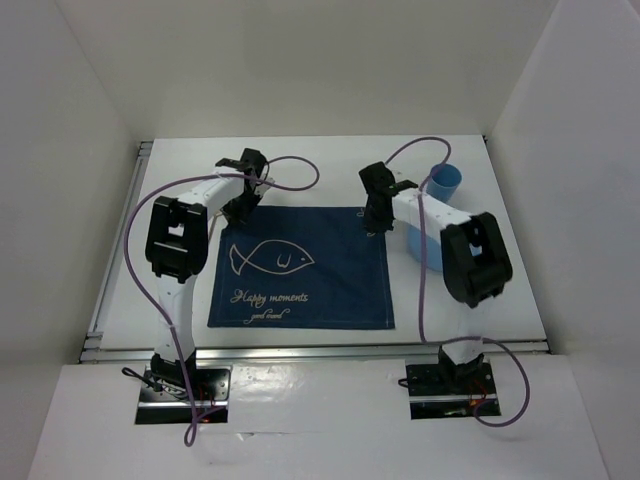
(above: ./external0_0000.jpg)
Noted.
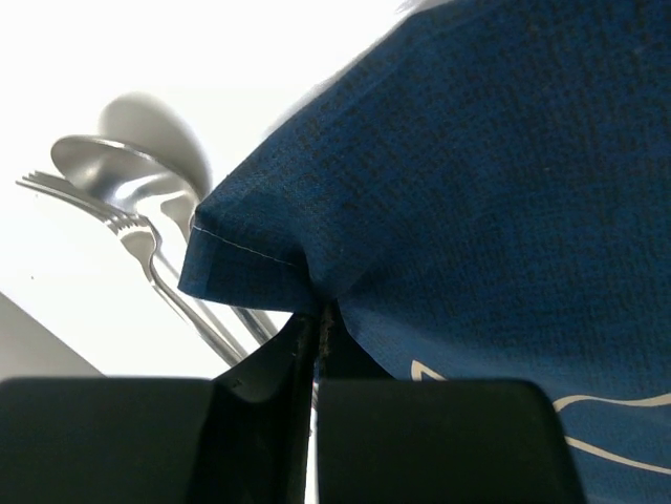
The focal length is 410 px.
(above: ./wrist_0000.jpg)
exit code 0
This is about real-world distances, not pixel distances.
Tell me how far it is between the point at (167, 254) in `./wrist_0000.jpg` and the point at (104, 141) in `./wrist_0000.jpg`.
7cm or so.
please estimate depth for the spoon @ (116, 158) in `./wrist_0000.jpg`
It's 14cm away.
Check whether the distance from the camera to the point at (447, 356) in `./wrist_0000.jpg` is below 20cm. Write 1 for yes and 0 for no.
1
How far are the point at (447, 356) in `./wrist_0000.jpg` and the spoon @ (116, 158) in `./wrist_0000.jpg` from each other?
That's roughly 13cm.
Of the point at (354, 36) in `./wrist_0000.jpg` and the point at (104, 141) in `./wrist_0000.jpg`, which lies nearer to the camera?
The point at (354, 36) in `./wrist_0000.jpg` is closest.
